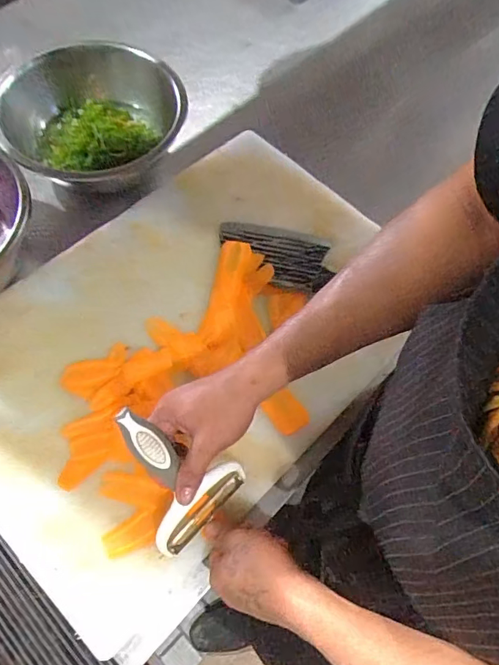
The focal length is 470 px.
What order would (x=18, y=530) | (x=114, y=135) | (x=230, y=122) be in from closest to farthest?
(x=18, y=530)
(x=114, y=135)
(x=230, y=122)

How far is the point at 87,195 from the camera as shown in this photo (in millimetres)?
674

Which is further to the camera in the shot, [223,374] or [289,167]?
[289,167]

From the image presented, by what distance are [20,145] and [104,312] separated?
26.3 centimetres

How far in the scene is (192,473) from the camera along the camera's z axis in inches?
17.15

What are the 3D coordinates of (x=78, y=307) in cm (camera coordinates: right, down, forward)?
(-21.7, -3.2, 60.2)

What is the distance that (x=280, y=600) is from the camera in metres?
0.379

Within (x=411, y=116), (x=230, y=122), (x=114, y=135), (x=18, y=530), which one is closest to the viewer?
(x=18, y=530)

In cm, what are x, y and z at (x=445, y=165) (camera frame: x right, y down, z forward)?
(68.4, -58.0, 167.2)

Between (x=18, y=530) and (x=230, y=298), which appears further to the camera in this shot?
(x=230, y=298)

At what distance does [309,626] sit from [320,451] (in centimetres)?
21.4

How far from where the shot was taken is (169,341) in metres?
0.584

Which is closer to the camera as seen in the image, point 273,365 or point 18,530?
point 273,365

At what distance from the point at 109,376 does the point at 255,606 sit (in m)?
0.296

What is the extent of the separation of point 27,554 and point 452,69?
61.17 inches

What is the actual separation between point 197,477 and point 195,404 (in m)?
0.068

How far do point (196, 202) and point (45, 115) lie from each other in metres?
0.240

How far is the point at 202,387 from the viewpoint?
0.449m

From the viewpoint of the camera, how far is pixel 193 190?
702mm

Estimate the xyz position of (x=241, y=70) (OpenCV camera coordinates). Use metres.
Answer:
(-0.017, -0.582, 1.075)

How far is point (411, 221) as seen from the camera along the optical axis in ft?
1.337

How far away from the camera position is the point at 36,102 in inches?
26.21

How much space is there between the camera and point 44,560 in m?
0.468
